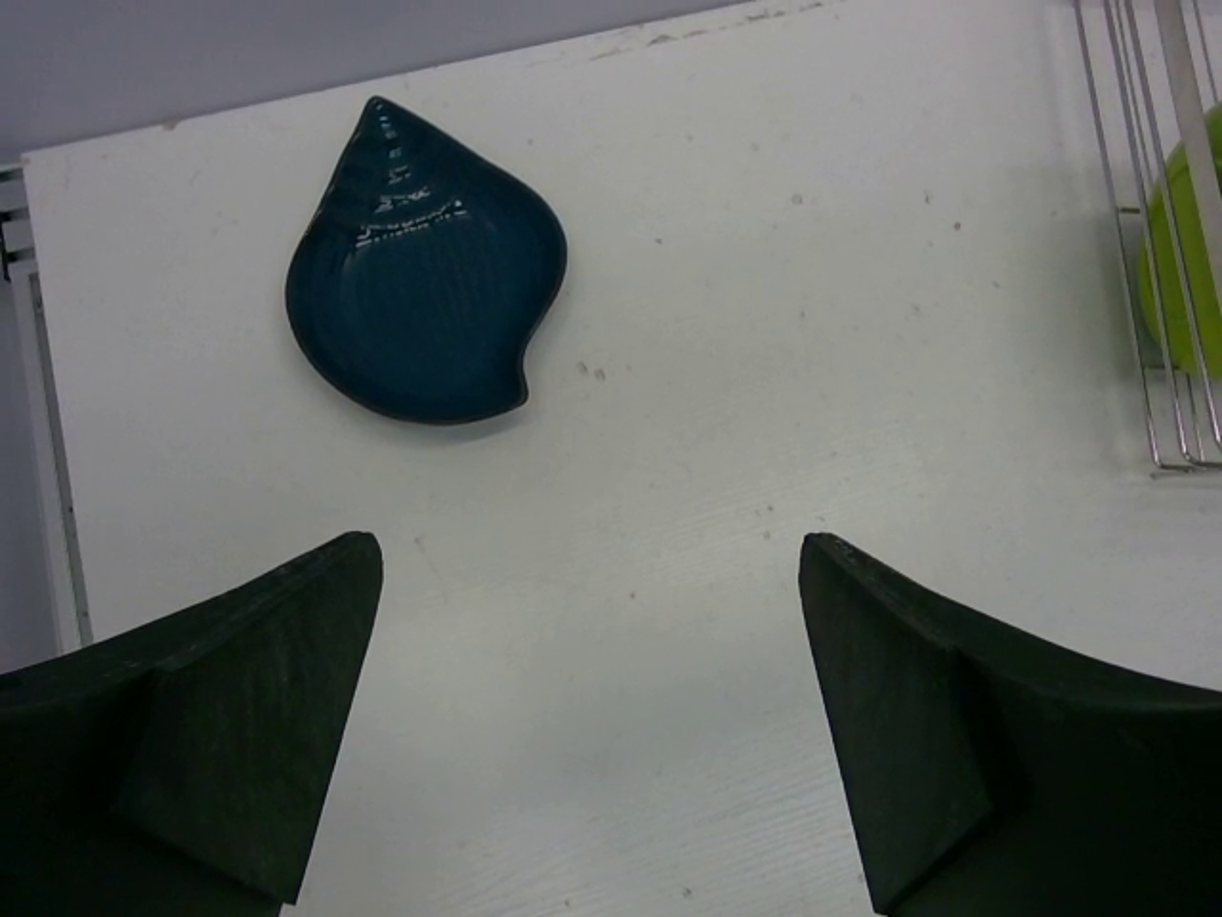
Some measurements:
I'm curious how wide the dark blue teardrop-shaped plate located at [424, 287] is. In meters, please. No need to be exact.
0.14 meters
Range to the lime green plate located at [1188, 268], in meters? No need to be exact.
0.41 meters
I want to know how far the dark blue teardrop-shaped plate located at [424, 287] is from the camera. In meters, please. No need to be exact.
0.42 meters
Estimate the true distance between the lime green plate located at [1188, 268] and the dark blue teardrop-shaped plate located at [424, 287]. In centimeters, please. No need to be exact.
43 centimeters
